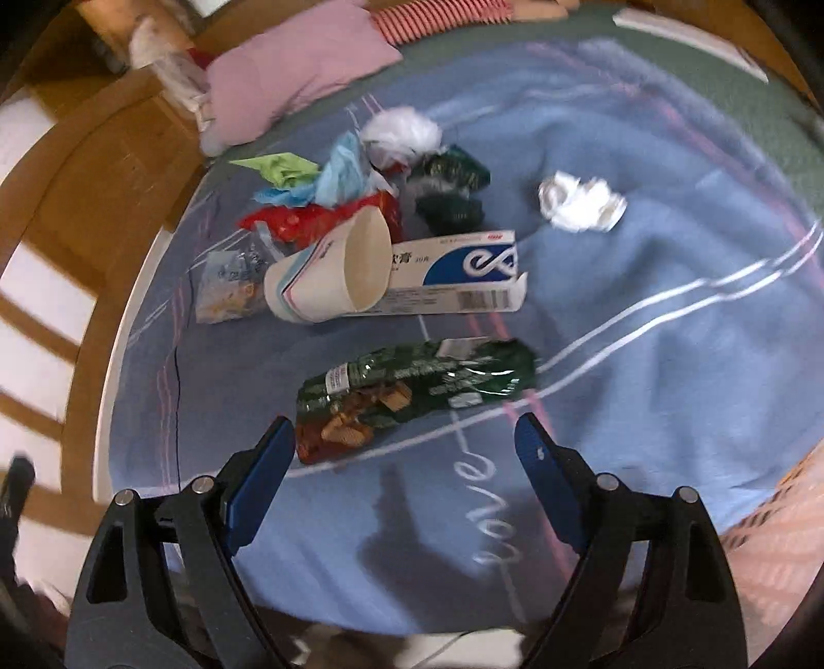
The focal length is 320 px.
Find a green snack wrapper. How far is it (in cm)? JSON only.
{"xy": [412, 386], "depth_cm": 16.4}
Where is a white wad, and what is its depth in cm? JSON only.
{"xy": [402, 131], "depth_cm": 24.4}
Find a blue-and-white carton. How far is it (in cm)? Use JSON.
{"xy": [459, 278], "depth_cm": 18.6}
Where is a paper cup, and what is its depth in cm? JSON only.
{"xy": [330, 278], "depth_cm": 17.2}
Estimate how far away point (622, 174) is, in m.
0.193
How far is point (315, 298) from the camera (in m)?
0.180
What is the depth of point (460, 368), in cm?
15.3
